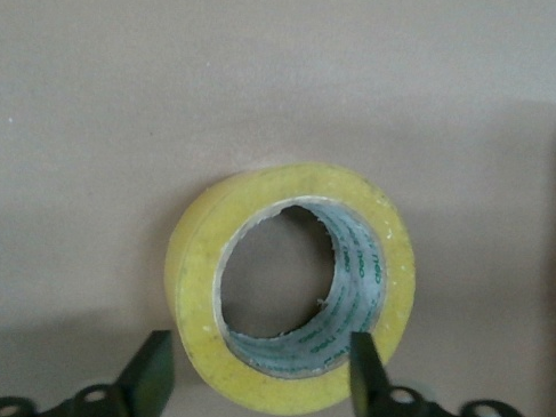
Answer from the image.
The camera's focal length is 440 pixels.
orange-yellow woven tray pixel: Orange-yellow woven tray not visible
depth at the tape at (199, 299): 17.0cm
